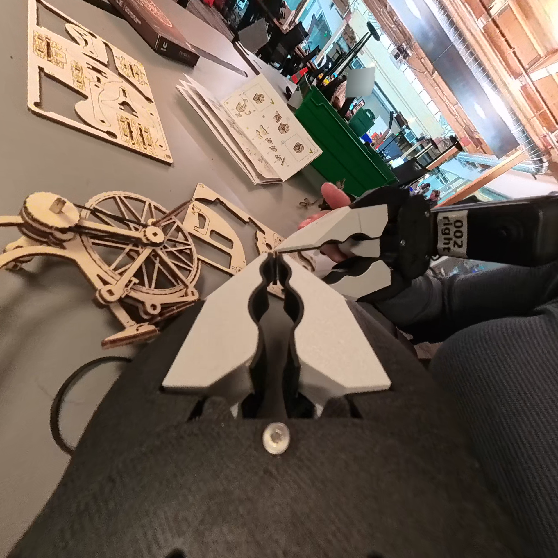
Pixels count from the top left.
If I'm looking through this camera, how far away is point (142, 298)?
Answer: ~4.6 in
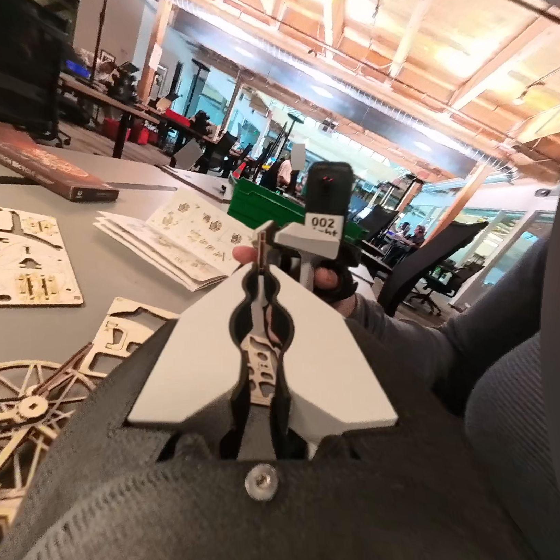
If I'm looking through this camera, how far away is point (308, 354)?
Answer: ~3.2 in
